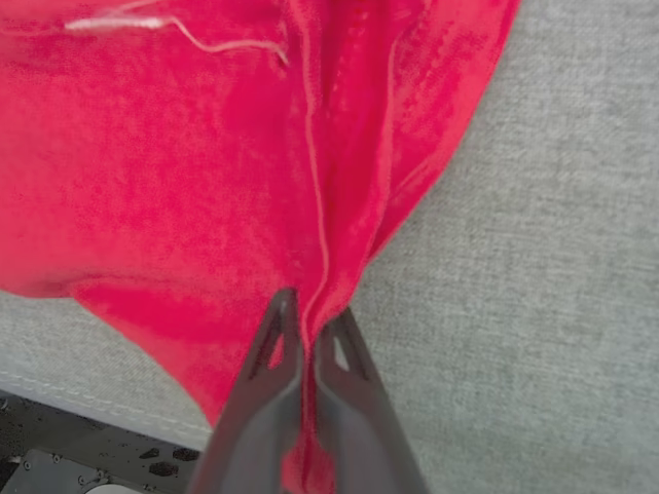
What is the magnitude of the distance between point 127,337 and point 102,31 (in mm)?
81

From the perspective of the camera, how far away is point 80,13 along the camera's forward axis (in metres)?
0.125

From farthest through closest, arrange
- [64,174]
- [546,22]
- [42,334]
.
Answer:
[42,334]
[64,174]
[546,22]

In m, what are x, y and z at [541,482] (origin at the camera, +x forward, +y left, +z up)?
(0.119, -0.049, -0.054)

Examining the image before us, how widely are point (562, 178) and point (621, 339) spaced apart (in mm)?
36

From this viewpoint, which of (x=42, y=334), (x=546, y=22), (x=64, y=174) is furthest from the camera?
(x=42, y=334)

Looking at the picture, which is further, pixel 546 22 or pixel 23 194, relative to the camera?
pixel 23 194

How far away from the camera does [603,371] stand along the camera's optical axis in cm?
11.3

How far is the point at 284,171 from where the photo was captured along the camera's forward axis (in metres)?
0.118

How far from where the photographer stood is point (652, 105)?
10.6 centimetres

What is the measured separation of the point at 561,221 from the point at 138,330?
0.107 m

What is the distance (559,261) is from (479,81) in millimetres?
42

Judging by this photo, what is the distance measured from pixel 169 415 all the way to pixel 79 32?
11.0 cm

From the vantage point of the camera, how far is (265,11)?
113 mm

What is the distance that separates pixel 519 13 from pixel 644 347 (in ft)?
0.245

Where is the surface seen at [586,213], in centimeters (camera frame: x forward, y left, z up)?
(11.1, -5.4, 0.7)

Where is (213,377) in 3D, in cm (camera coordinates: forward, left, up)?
(12.6, 3.0, -3.3)

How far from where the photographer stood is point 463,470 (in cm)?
12.3

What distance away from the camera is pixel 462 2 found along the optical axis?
106mm

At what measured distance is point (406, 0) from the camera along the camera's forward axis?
10.3 cm

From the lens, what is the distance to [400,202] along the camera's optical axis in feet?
0.374

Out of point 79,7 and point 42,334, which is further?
point 42,334

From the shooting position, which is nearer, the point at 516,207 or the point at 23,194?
the point at 516,207
